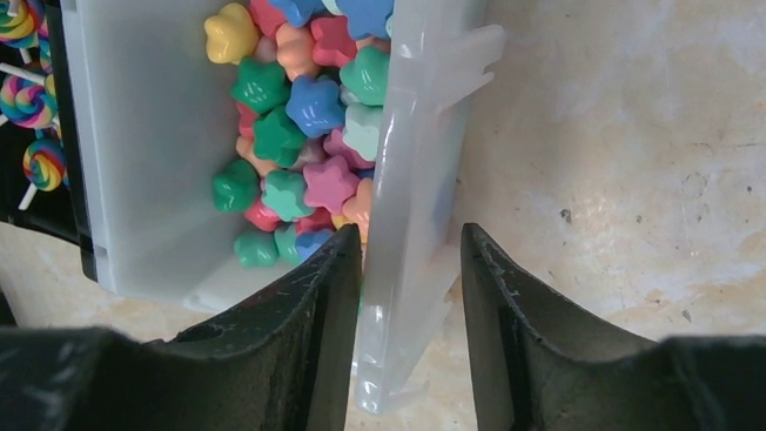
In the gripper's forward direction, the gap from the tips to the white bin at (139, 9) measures 6.4 cm.
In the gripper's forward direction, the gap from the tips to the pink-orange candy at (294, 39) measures 7.8 cm.
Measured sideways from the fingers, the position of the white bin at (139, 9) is 8.9 cm left.
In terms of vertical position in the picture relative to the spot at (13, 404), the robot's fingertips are further up.
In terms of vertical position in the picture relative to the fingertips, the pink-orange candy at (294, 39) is further up.
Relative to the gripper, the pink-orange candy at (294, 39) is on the left.
